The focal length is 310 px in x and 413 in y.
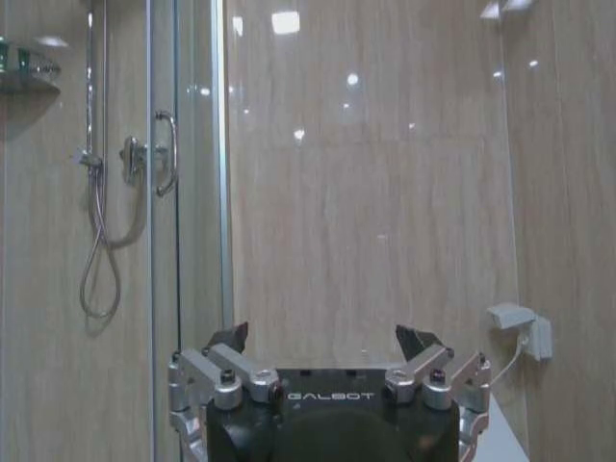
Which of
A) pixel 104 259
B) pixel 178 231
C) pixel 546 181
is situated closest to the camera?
pixel 178 231

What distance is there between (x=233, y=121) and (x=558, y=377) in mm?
1277

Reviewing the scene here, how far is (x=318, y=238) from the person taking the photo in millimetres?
1165

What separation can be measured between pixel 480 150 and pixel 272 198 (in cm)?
79.6

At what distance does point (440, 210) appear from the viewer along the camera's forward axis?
3.823 feet

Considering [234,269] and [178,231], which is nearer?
[178,231]

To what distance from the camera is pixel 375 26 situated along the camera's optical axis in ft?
3.96

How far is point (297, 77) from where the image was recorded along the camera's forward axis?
1.21m

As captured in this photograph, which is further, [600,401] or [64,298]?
[64,298]

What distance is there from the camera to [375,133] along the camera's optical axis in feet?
3.90

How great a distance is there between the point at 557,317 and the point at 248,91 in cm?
119.8

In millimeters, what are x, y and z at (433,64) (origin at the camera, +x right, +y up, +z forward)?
(479, 490, 1195)

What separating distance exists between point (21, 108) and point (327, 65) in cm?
119.2

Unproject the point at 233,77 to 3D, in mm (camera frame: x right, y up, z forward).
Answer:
(-293, 459, 1216)

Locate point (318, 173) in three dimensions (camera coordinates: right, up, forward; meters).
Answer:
(0.034, 0.174, 1.186)

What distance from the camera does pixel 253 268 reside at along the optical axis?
3.792 ft

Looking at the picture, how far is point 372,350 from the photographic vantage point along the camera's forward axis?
1.12 meters

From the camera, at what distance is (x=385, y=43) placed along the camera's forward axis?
1.20m

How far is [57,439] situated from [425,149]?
152.3 cm

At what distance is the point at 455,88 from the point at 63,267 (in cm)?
155.4

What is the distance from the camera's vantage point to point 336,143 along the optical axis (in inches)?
46.92

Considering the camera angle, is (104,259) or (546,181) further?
(104,259)

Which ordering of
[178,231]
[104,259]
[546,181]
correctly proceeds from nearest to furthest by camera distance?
[178,231] → [546,181] → [104,259]
